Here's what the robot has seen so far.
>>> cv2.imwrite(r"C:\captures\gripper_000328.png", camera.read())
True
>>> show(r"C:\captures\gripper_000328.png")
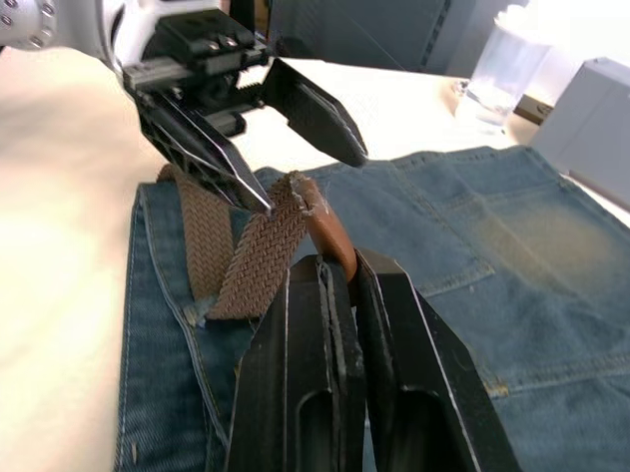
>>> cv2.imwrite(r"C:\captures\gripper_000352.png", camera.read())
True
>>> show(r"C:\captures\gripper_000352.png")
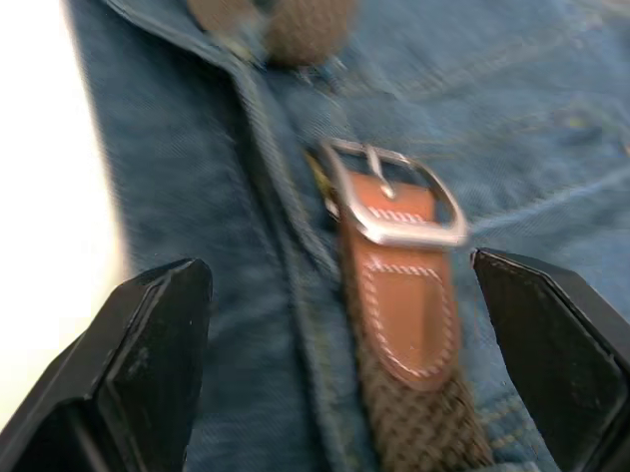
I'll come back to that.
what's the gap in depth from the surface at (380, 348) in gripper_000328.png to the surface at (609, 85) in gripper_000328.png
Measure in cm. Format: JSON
{"result_cm": 39.3}
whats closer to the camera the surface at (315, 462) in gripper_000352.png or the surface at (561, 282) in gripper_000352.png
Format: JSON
{"result": "surface at (561, 282) in gripper_000352.png"}
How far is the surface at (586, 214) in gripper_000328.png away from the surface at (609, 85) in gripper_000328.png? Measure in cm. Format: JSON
{"result_cm": 15.6}
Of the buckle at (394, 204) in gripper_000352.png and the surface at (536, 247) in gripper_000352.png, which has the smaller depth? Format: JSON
{"result": "buckle at (394, 204) in gripper_000352.png"}
